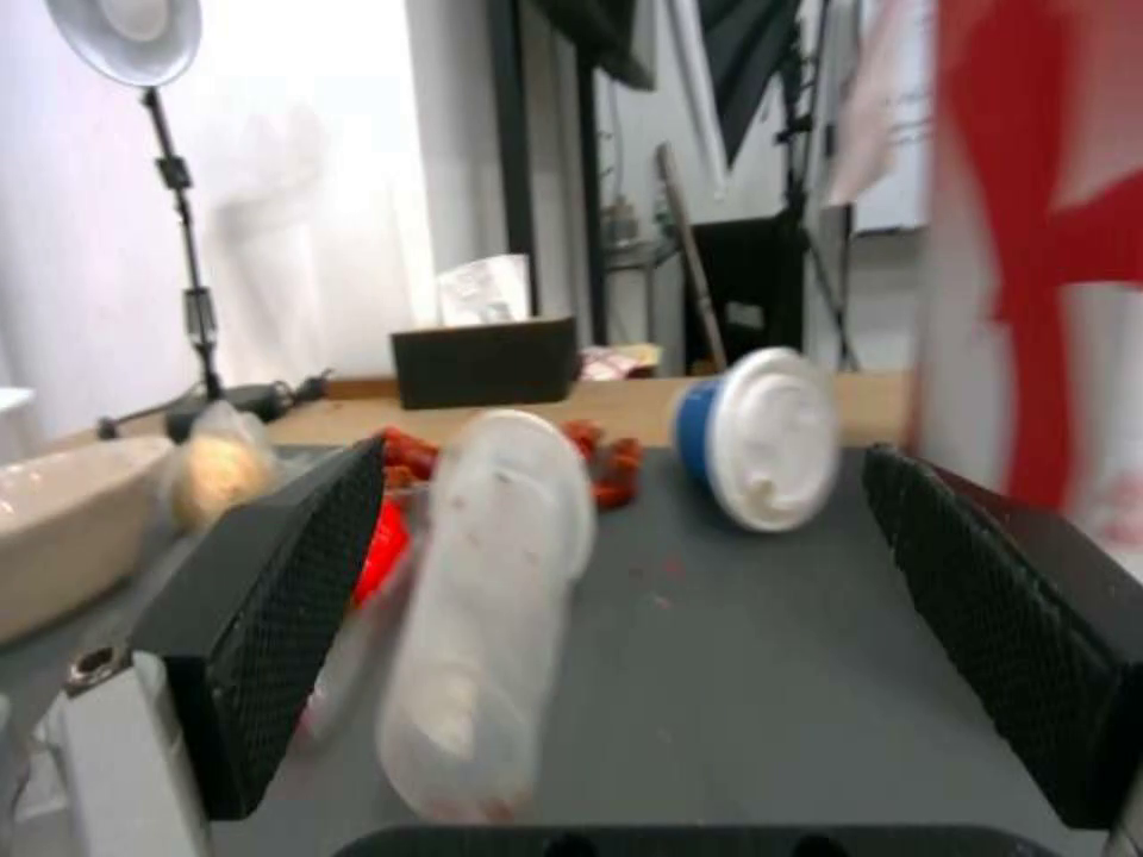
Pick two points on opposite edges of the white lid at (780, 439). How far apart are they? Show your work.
Real span: about 9.0 cm
Endpoints: (706, 439), (838, 439)
Span in the image = 838 - 706 = 132 px
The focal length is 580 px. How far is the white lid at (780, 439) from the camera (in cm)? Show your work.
Depth = focal length * real span / span in the image = 580 * 9.0 / 132 = 39.5 cm
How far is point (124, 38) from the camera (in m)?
0.615
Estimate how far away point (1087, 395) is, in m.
0.199
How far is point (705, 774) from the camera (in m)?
0.229
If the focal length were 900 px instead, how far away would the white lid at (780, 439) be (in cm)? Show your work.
Depth = focal length * real span / span in the image = 900 * 9.0 / 132 = 61.4 cm
